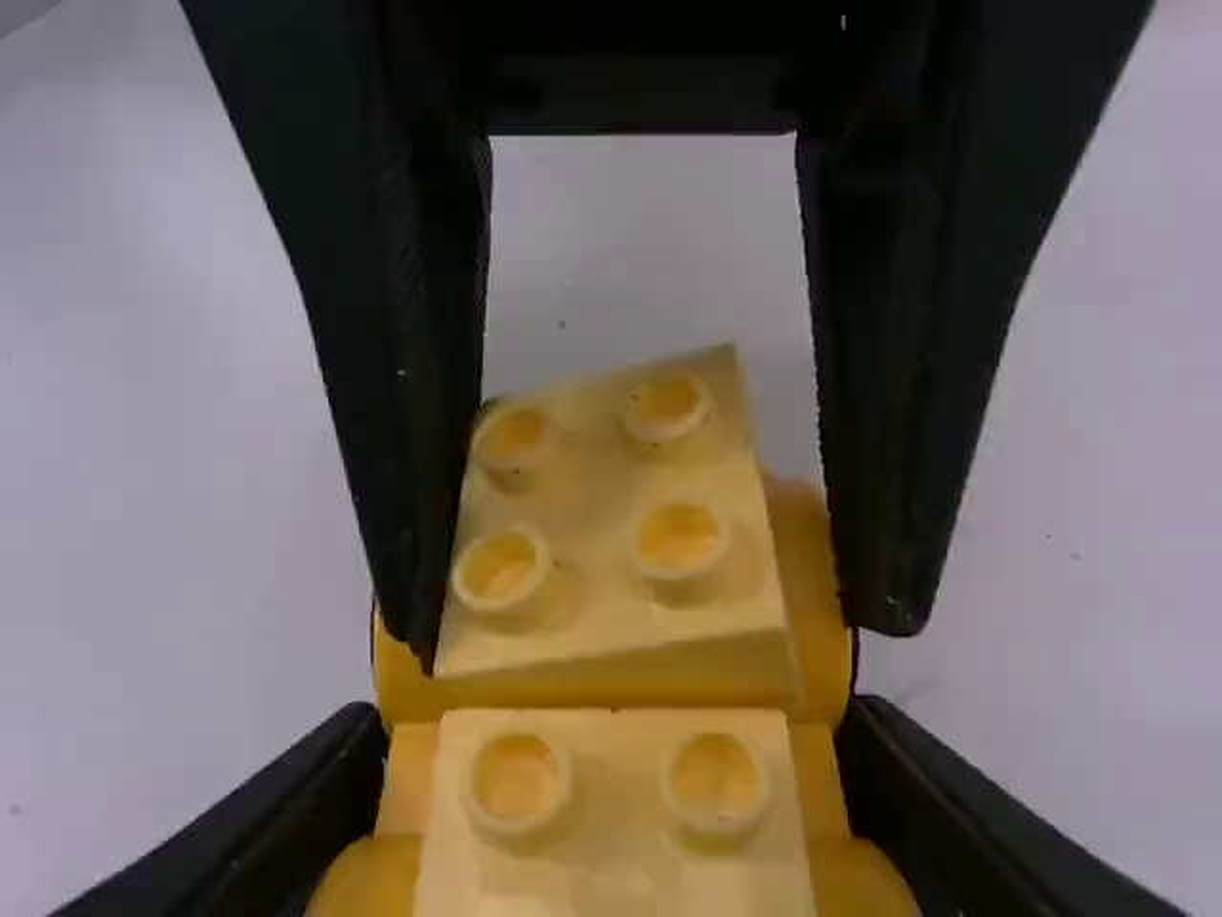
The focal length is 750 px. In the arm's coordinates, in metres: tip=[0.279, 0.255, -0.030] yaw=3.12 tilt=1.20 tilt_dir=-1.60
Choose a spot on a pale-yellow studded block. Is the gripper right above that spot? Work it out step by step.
Pale-yellow studded block: at (617, 558)
Where the gripper would land: (618, 742)
Gap right in the image: about 0.000 m
Gap up in the image: about 0.005 m
Image right, in the arm's axes = (cos(yaw), sin(yaw)) = (cos(3.12), sin(3.12)) = (-1.000, 0.022)
Image up, in the arm's axes = (-sin(yaw), cos(yaw)) = (-0.022, -1.000)
Move = gap right * image right + gap up * image up = 0.000 * (-1.000, 0.022) + 0.005 * (-0.022, -1.000) = (0.000, -0.005) m
New position = tip + move = (0.279, 0.255) + (0.000, -0.005) = (0.279, 0.250) m
Distance to move = sqrt(0.000^2 + (-0.005)^2) = 0.005 m
Lined up (within 0.02 m)? 0.005 < 0.02, so yes
